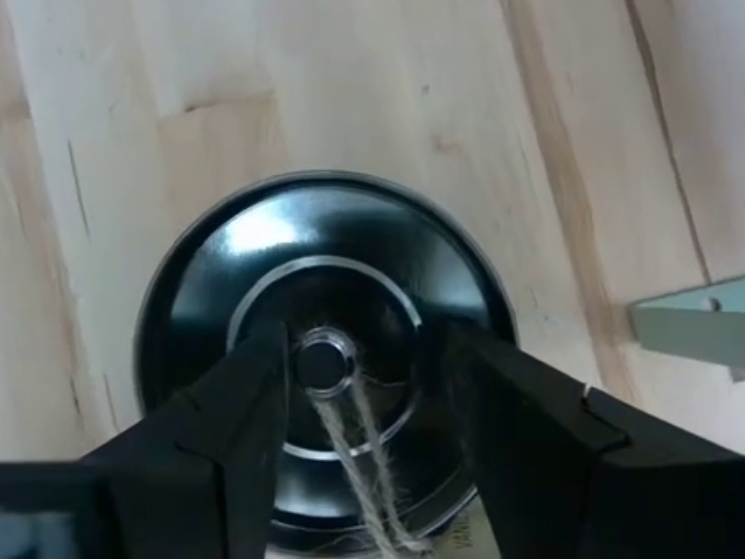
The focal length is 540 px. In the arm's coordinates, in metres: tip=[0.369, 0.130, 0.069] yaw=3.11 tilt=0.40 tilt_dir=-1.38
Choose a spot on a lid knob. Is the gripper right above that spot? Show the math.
Lid knob: pixel (323, 361)
Spot straight below the gripper: (380, 349)
Gap right in the picture ≈ -0.012 m
Gap up in the picture ≈ -0.002 m
Picture right, in the arm's axes = (cos(yaw), sin(yaw)) = (cos(3.11), sin(3.11)) = (-1.000, 0.032)
Picture up, in the arm's axes = (-sin(yaw), cos(yaw)) = (-0.032, -1.000)
Move = gap right × picture right + gap up × picture up = -0.012 × (-1.000, 0.032) + (-0.002) × (-0.032, -1.000) = (0.012, 0.002) m
New position = tip + move = (0.369, 0.130) + (0.012, 0.002) = (0.381, 0.132) m
Length of the move = √(0.012² + 0.002²) = 0.012 m
Lined up (within 0.02 m)? 0.012 < 0.02, so yes
